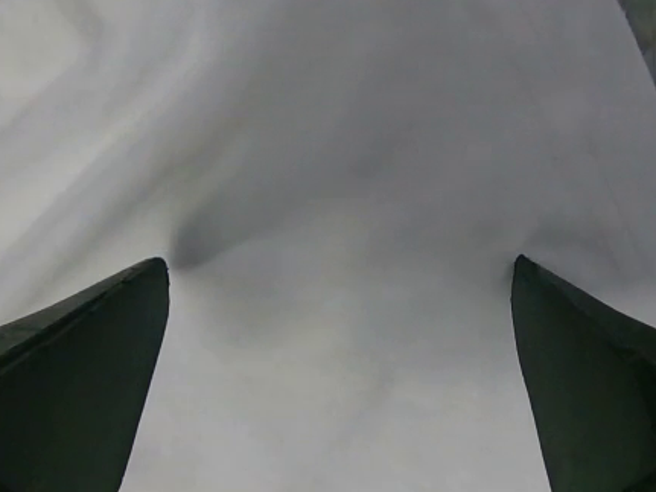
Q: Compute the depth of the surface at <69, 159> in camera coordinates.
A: 5.9 inches.
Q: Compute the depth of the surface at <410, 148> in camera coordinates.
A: 5.4 inches.
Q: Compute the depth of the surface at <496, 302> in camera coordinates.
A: 6.0 inches.
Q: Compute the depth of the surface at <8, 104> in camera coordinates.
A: 5.7 inches.
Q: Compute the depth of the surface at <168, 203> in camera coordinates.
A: 6.0 inches.
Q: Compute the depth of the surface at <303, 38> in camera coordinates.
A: 5.0 inches.
